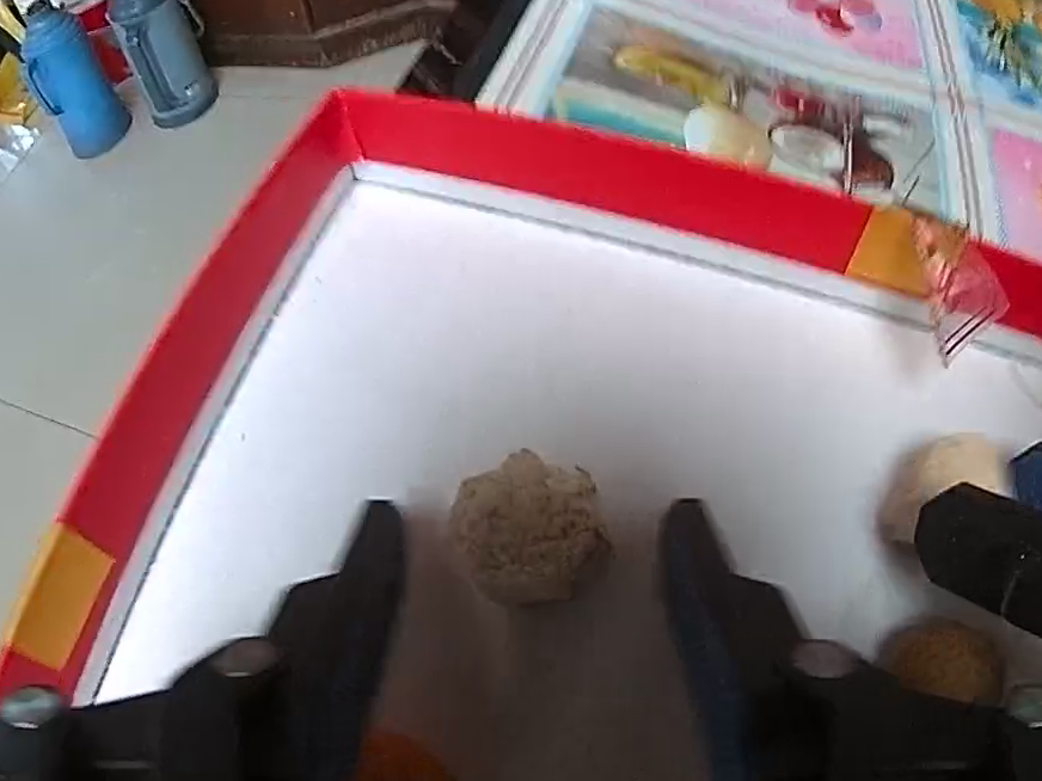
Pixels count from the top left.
Input: Starting at the bumpy tan fruit @ column 528, row 542 and applying the offset to the brown round fruit @ column 944, row 662 twice, on which side of the brown round fruit @ column 944, row 662 do you land, right or left?
Output: right
Input: Going from the top of the image toward the bottom, which do you get to later: the brown round fruit @ column 944, row 662 or the bumpy tan fruit @ column 528, row 542?
Output: the brown round fruit
Input: Is the list [the bumpy tan fruit @ column 528, row 542, the brown round fruit @ column 944, row 662] already sorted by image x from largest to smallest, with x growing rightward?
Output: no
Input: A scan reads the image's pixels row by row starting from the bottom. Which does it reach first, the bumpy tan fruit @ column 528, row 542 or the brown round fruit @ column 944, row 662?
Output: the brown round fruit
